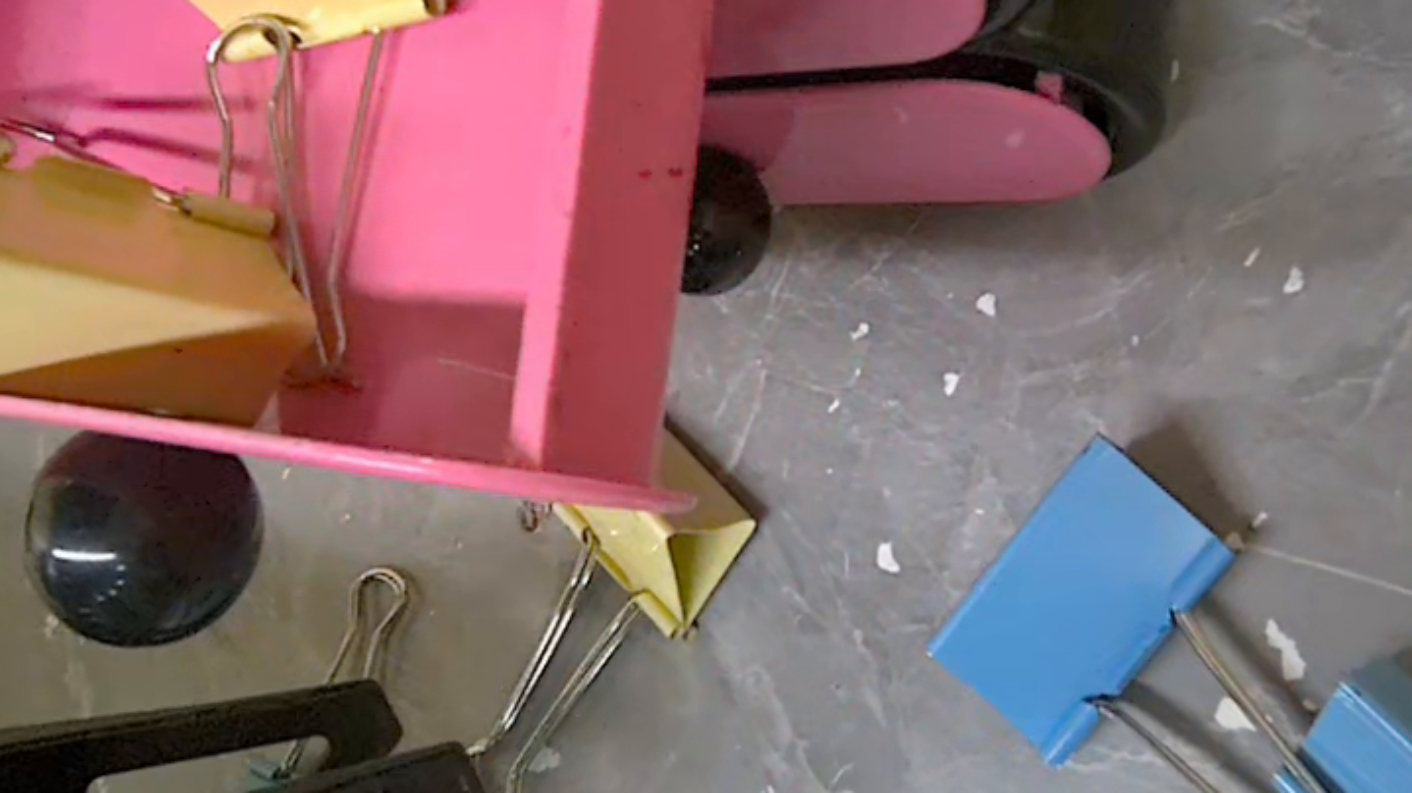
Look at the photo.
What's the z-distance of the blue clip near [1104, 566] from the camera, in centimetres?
Around 24.8 centimetres.
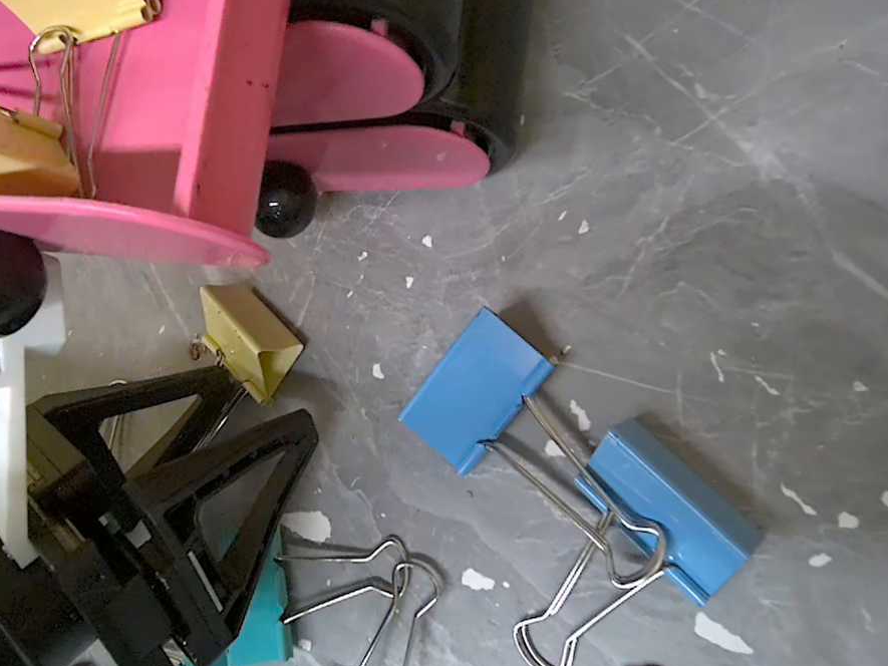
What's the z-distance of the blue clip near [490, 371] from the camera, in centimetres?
Around 24.8 centimetres.
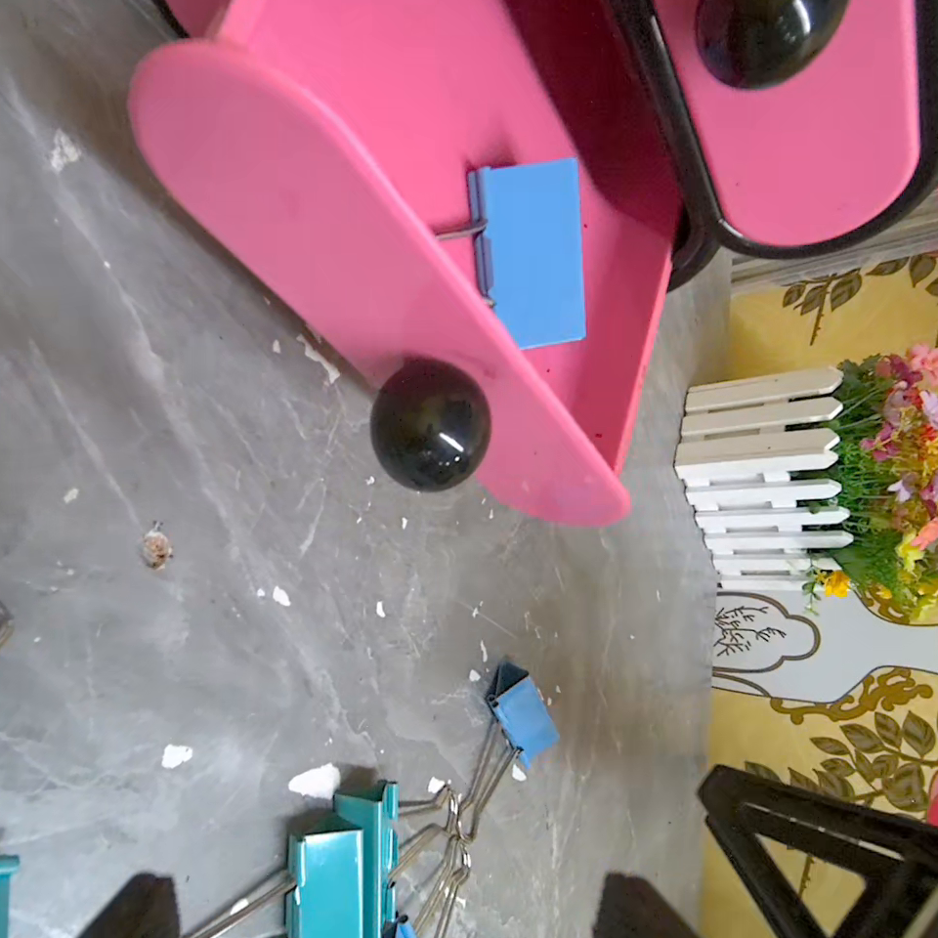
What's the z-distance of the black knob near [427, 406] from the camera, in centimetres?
Around 15.2 centimetres.
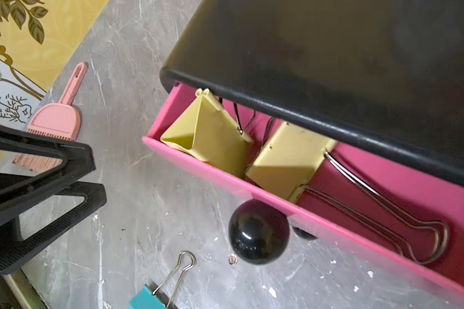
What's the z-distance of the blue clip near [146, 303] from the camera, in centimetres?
Around 30.3 centimetres.
